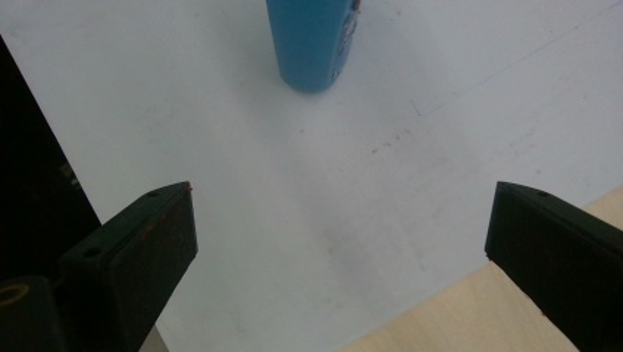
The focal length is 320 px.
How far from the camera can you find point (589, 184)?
0.247 metres

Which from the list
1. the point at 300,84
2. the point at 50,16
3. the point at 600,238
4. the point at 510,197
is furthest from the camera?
the point at 50,16

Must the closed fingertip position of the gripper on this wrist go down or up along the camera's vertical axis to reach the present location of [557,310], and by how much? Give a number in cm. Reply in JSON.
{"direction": "down", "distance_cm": 2.4}

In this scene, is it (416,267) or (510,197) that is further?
(416,267)

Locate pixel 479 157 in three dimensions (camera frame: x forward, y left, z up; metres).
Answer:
(0.246, -0.130, 0.014)

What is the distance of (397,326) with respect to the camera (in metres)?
0.238

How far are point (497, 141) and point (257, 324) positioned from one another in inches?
9.07

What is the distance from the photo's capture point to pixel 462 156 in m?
0.246

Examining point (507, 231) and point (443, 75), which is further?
point (443, 75)

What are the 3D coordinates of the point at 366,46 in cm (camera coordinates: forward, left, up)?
(24.8, -4.3, 10.1)

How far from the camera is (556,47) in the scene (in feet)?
0.825

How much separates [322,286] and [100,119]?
211 mm

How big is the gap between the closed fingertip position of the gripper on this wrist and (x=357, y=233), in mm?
137

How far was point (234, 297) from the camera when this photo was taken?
0.780 ft

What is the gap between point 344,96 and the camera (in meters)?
0.246

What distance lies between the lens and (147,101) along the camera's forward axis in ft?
0.799

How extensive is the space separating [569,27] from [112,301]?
1.119ft

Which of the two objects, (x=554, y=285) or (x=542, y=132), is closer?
(x=554, y=285)

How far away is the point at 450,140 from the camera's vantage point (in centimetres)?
24.6

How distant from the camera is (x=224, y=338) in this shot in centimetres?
23.6

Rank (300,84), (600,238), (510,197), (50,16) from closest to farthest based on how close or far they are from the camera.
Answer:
(600,238), (510,197), (300,84), (50,16)

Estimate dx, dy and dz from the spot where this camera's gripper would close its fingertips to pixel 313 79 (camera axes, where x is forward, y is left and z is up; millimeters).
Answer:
(100, 7, 70)

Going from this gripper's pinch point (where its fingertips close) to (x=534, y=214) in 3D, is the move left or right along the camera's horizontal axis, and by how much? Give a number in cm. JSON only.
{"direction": "right", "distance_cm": 4.5}

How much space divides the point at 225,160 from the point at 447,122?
17.3 cm

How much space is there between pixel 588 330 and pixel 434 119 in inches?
7.88

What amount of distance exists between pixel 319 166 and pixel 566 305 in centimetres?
18.4

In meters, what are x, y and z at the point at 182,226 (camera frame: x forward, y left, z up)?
(0.087, 0.035, -0.014)
